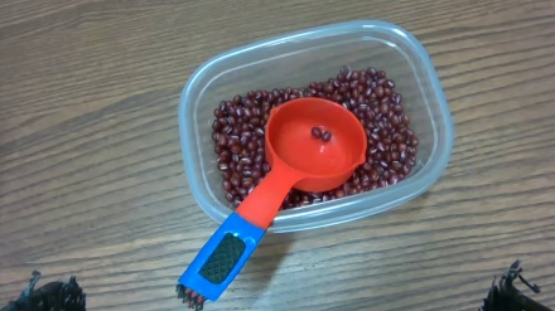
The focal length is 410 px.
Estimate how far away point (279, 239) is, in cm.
30.0
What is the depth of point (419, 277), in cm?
28.5
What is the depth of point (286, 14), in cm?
35.1
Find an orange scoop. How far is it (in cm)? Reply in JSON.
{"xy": [332, 161], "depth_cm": 27.7}
